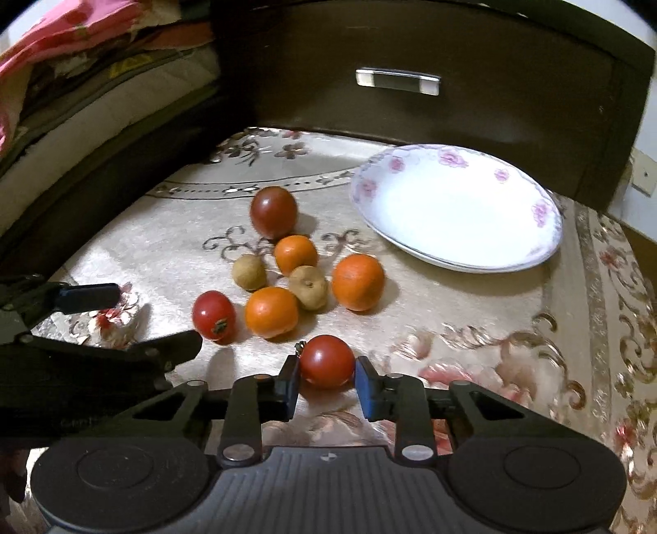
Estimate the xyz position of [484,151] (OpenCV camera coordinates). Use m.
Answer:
(0.169, -0.153, 0.281)

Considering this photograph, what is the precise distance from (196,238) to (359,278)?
164 millimetres

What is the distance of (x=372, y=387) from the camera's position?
0.329ft

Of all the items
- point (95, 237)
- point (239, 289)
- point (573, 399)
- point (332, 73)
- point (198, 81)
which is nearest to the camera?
point (573, 399)

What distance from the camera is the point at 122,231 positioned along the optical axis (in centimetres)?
27.2

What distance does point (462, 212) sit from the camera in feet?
0.79

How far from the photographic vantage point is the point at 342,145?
0.34m

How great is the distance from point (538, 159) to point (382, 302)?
0.24 metres

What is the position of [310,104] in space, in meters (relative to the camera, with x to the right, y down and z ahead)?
(-0.027, -0.240, 0.342)

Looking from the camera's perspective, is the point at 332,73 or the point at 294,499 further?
the point at 332,73

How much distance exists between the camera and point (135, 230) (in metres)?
0.27

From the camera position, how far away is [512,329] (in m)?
0.17

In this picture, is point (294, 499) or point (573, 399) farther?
point (573, 399)

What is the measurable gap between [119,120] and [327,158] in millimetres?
267

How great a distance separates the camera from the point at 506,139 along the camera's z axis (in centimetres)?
25.5

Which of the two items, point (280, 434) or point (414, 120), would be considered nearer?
point (280, 434)

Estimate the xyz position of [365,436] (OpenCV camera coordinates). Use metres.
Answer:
(0.017, 0.075, 0.142)

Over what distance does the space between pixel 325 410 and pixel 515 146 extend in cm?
31.2

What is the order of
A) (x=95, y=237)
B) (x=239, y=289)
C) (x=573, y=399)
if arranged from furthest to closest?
(x=95, y=237)
(x=239, y=289)
(x=573, y=399)

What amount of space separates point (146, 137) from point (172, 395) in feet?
1.24

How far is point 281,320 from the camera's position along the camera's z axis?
6.79 inches

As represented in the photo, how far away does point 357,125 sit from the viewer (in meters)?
0.34

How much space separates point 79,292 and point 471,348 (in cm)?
23.6
